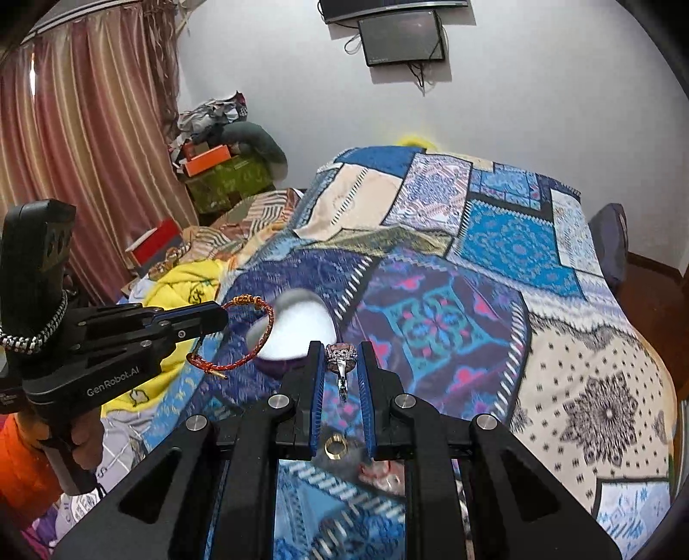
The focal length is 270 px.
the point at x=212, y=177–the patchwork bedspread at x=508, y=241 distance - 156.6 centimetres
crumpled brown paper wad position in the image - not in frame
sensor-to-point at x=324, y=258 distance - 36.4 centimetres
